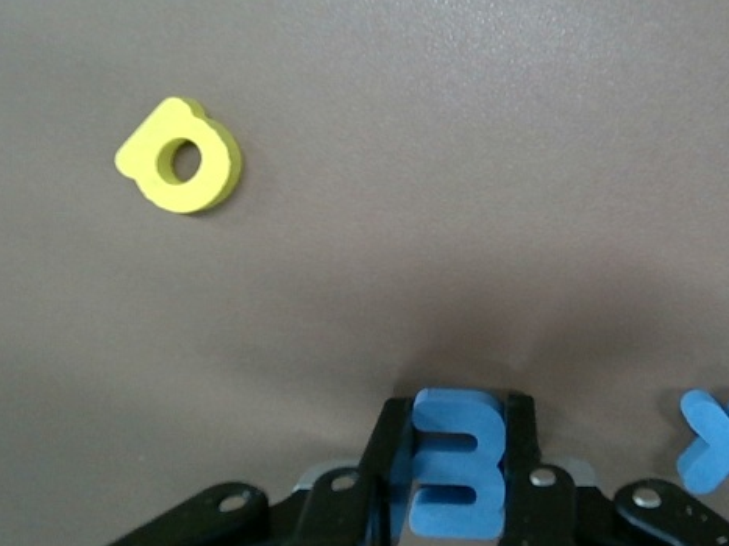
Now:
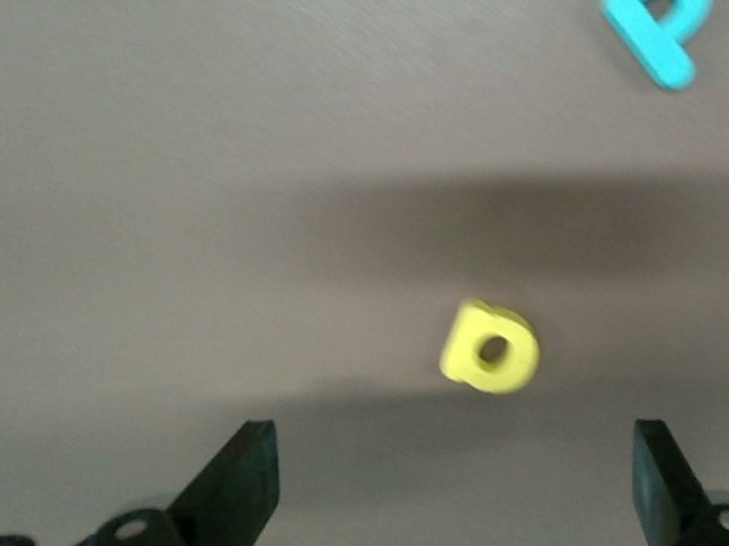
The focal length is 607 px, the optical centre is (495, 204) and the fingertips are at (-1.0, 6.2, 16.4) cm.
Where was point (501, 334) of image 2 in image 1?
[197, 144]
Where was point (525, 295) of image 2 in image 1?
[252, 122]
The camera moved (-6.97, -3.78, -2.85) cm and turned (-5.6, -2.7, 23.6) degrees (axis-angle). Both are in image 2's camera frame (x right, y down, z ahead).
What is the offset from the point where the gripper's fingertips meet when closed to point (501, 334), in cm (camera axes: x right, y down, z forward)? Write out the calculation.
Match in image 1: (197, 144)
Lens distortion: small
With the camera's turn undone = (197, 144) rotated by (5.6, 2.7, -23.6) degrees = (219, 204)
Disparity in x = 219 − 501 = -282 px
Pixels from centre = 219 − 495 = -276 px
Depth = (focal length × move right − pixels from centre × move ahead) / disparity = (607 × (-6.97) − (-276) × (-2.85)) / (-282) = (-4230.79 − 786.6) / (-282) = -5017.39 / (-282) = 17.8 cm
Right of the camera = (x − centre x) × depth / focal length = (501 − 495) × 17.8 / 607 = 0.2 cm
Down from the camera = (y − centre y) × depth / focal length = (334 − 204) × 17.8 / 607 = 3.8 cm
From the fingertips = (right, down, depth) − fingertips = (0.2, 3.8, 17.8) − (-1.0, 6.2, 16.4) = (1.2, -2.4, 1.4) cm
If I closed now, would that point be between the fingertips? no
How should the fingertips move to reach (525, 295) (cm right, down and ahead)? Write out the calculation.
Match in image 1: (252, 122)
Lens distortion: small
With the camera's turn undone = (252, 122) rotated by (5.6, 2.7, -23.6) degrees = (257, 163)
Disparity in x = 257 − 525 = -268 px
Pixels from centre = 257 − 495 = -238 px
Depth = (focal length × move right − pixels from centre × move ahead) / disparity = (607 × (-6.97) − (-238) × (-2.85)) / (-268) = (-4230.79 − 678.3) / (-268) = -4909.09 / (-268) = 18.3 cm
Right of the camera = (x − centre x) × depth / focal length = (525 − 495) × 18.3 / 607 = 0.9 cm
Down from the camera = (y − centre y) × depth / focal length = (295 − 204) × 18.3 / 607 = 2.7 cm
From the fingertips = (right, down, depth) − fingertips = (0.9, 2.7, 18.3) − (-1.0, 6.2, 16.4) = (1.9, -3.5, 1.9) cm
If I closed now, would that point be between the fingertips? no
